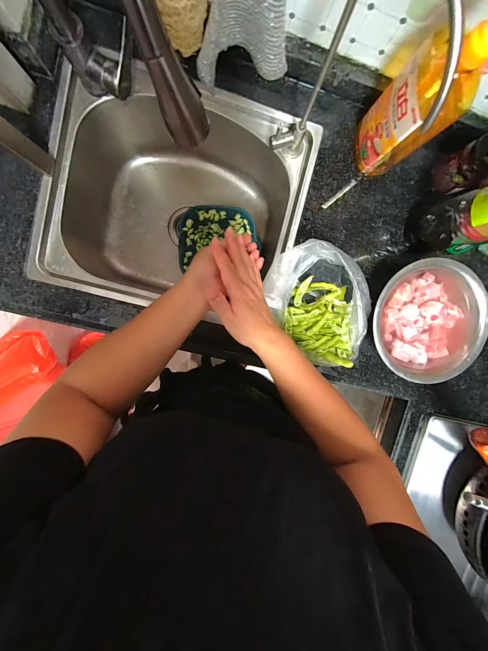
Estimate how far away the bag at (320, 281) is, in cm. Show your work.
Opposite edges: (315, 238), (315, 365)
Actual span ≈ 23.8 cm
Span in pixels = 365 - 238 = 127 px
Focal length ≈ 260 px
Distance = focal length · actual span / span in pixels = 260 · 23.8 / 127 = 48.7 cm
